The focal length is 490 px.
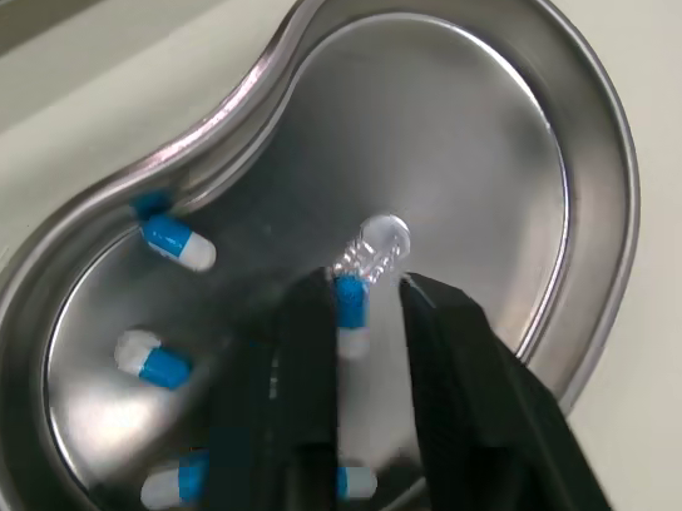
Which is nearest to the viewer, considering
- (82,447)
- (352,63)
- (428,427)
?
(428,427)

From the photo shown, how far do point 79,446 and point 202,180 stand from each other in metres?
0.069

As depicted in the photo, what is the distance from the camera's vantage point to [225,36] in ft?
0.443

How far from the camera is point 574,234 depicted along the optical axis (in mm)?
153

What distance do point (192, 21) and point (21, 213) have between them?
68 millimetres

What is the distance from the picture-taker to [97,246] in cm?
11.3

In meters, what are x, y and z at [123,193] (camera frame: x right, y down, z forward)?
(-0.047, -0.013, 0.105)

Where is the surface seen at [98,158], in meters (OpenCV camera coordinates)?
(-0.062, -0.025, 0.123)

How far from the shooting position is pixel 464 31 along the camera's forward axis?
0.146 m

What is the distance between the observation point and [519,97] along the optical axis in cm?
15.1

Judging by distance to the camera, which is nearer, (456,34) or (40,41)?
(40,41)

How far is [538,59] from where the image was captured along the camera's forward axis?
0.146 metres

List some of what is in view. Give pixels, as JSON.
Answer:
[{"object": "blue-white capsule", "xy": [352, 304]}]

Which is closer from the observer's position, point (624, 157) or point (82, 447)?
point (82, 447)

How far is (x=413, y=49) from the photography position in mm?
143

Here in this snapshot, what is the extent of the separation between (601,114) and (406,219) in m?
0.066

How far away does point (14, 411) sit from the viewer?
10.0 cm
